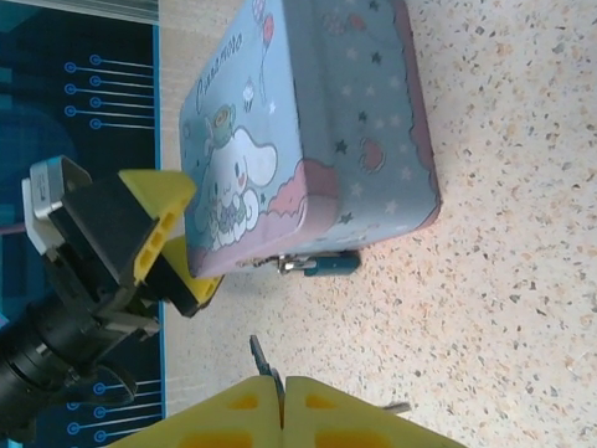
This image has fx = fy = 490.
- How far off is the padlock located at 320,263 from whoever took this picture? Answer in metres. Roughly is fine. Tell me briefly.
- Its depth is about 0.27 metres.
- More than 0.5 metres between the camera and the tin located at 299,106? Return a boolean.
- False
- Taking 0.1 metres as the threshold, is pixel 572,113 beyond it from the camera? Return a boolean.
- True
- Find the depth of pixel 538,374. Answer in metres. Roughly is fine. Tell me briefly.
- Roughly 0.19 metres from the viewpoint.
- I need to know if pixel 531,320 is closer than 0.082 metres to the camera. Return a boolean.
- False
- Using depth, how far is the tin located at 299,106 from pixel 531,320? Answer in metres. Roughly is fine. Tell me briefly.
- It comes to 0.12 metres.
